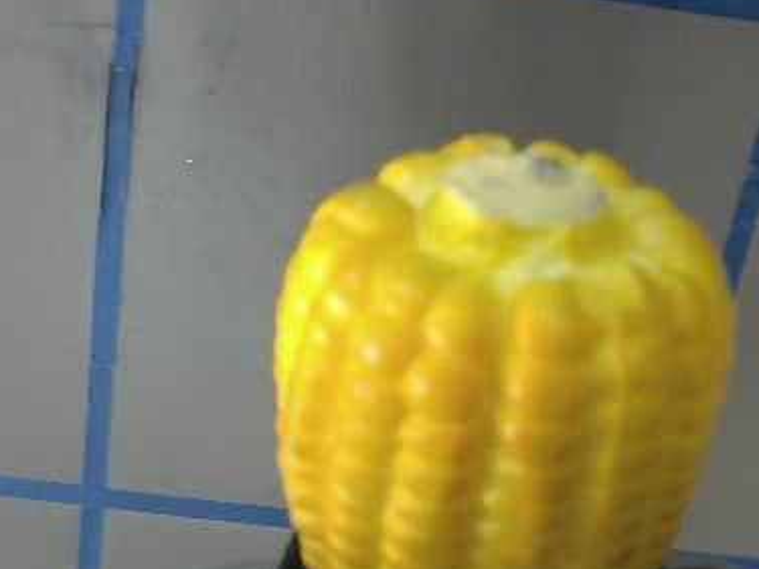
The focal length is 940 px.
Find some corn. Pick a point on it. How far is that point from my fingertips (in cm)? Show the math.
Where the fingertips would meet: at (448, 515), depth: about 16.0 cm
Corn: at (507, 318), depth: about 8.3 cm
Ahead = object depth - fingertip depth = 8.3 - 16.0 = -7.7 cm
Right of the fingertips: about 0.0 cm
Down from the fingertips: about -4.6 cm
Total distance = sqrt(ahead^2 + right^2 + down^2) = sqrt((-7.7)^2 + 0.0^2 + (-4.6)^2) = 9.0 cm
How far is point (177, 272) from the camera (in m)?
0.36
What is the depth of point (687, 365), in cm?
8.6
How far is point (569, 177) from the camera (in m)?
0.10
